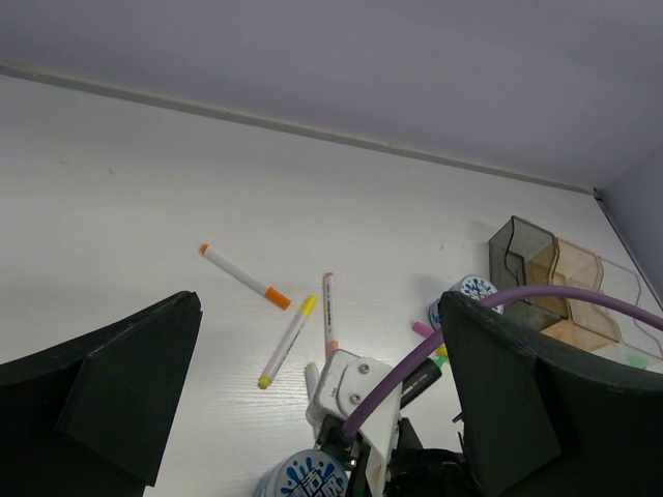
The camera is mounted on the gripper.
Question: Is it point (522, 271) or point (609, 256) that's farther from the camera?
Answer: point (609, 256)

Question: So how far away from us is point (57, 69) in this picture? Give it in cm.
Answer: 56.6 centimetres

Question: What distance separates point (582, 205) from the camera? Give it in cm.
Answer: 84.2 centimetres

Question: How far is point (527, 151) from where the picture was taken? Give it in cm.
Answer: 80.9 centimetres

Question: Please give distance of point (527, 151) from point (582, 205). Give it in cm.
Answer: 17.1 centimetres

